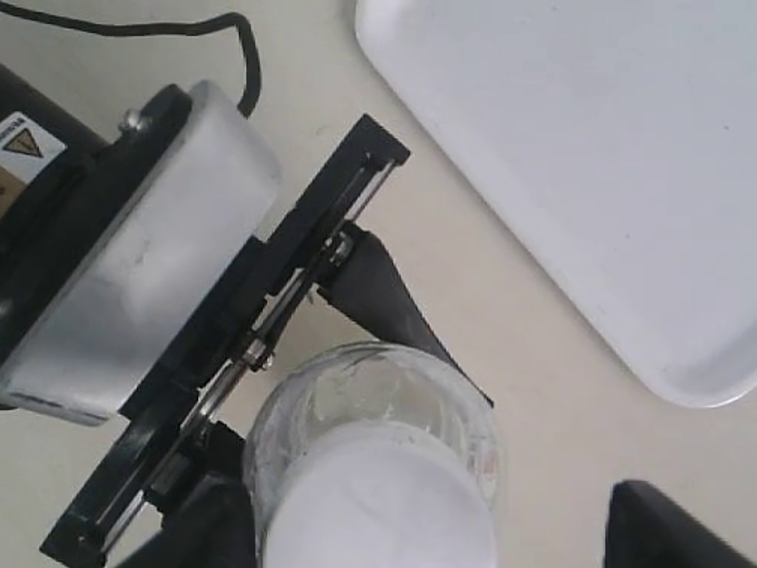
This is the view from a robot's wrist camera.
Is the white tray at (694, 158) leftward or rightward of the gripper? I'm going with right.
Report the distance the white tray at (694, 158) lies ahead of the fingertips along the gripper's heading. Roughly 10.0 inches ahead of the tips.
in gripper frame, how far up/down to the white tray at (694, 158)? It's 1.1 inches up in the gripper's frame.
